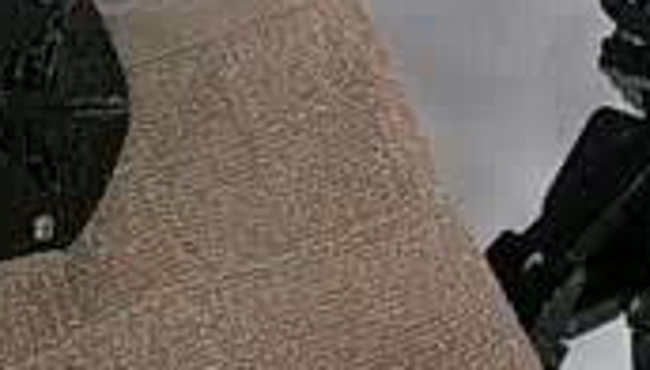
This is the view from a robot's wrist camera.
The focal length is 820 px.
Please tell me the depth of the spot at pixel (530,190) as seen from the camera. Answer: 35.5 centimetres
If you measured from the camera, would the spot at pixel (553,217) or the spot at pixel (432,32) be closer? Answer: the spot at pixel (553,217)
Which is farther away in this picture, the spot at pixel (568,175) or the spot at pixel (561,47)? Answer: the spot at pixel (561,47)
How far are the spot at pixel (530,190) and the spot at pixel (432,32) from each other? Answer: 8.4 centimetres
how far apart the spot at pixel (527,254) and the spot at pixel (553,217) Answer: 1.5 centimetres
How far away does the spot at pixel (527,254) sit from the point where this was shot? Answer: 22.5 centimetres
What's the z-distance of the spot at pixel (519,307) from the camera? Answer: 21.6 centimetres
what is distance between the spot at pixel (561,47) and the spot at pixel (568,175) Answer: 13.8 centimetres
